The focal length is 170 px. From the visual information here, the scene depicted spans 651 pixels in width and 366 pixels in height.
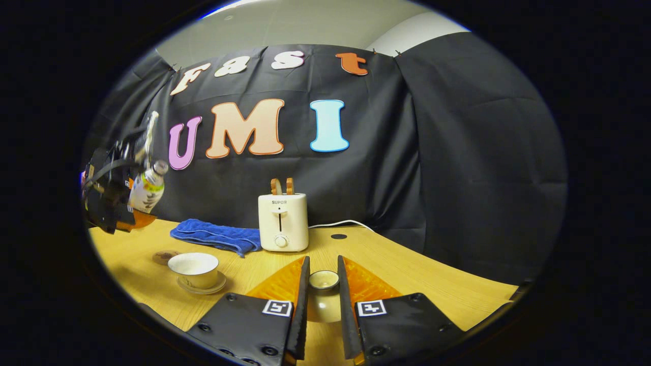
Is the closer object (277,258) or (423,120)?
(277,258)

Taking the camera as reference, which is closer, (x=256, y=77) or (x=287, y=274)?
(x=287, y=274)

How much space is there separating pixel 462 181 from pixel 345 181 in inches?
19.65

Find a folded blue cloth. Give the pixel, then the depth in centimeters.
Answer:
(216, 236), 39.6 centimeters

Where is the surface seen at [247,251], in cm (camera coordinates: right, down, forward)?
(-21.2, 20.5, 38.7)

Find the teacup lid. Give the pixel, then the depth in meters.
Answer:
(324, 280), 0.113 meters

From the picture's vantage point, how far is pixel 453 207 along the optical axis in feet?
1.656

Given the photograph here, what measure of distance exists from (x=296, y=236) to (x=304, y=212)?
7.6 centimetres

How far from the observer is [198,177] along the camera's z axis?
655 mm

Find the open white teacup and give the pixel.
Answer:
[195,270]

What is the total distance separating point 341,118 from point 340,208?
47.9cm

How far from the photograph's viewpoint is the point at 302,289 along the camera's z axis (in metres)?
0.086

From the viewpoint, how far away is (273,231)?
39.8 cm

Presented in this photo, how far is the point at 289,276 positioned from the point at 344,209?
610mm

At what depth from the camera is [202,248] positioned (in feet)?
1.121

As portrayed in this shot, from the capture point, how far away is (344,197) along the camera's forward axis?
0.697 metres

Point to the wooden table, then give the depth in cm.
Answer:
[407,274], 24.2 cm

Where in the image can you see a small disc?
(165, 255)

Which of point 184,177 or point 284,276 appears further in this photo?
point 184,177

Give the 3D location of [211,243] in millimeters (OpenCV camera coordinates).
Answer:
(-330, 190, 368)

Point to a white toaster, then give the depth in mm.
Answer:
(282, 222), 400 mm

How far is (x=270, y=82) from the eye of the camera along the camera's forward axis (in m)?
0.691

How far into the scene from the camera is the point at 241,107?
0.665 metres
